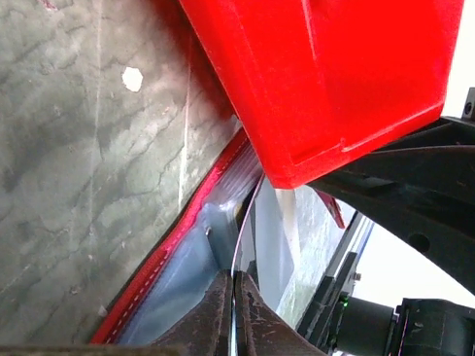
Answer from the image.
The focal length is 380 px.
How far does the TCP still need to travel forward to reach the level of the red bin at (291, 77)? 2.2 centimeters.
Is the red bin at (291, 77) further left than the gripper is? No.
